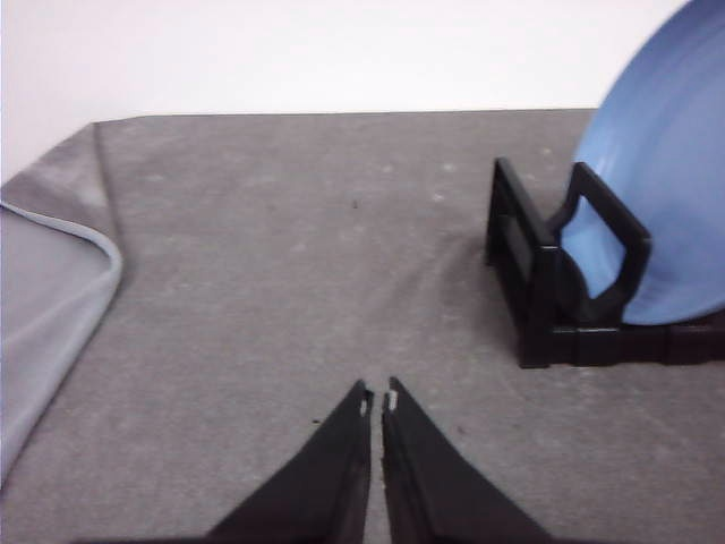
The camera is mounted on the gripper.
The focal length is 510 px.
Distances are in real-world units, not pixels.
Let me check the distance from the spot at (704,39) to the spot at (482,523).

0.362 m

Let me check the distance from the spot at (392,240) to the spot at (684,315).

0.220 m

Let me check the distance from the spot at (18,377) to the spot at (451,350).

0.248 m

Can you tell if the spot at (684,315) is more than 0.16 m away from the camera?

Yes

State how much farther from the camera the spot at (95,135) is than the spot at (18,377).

0.367 m

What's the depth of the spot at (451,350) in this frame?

0.306 m

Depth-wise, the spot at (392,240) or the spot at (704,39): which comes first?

The spot at (704,39)

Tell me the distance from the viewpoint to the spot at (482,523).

0.071 m

